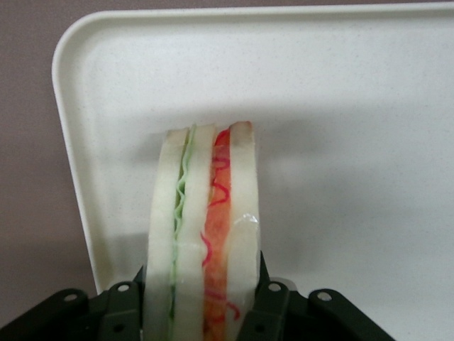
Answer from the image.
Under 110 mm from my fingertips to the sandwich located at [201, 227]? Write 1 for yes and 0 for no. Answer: 1
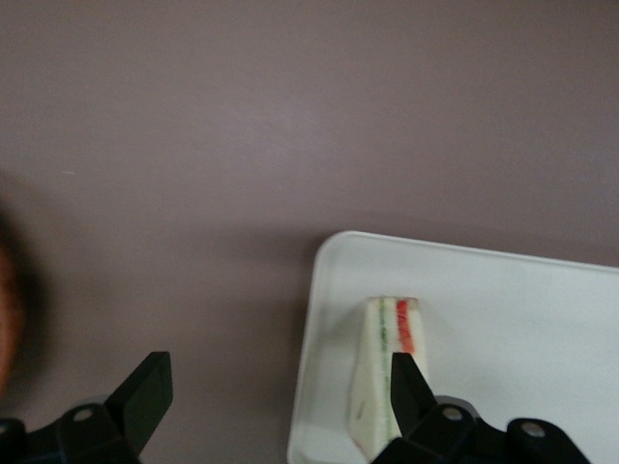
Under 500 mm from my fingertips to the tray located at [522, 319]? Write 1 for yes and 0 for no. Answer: 1
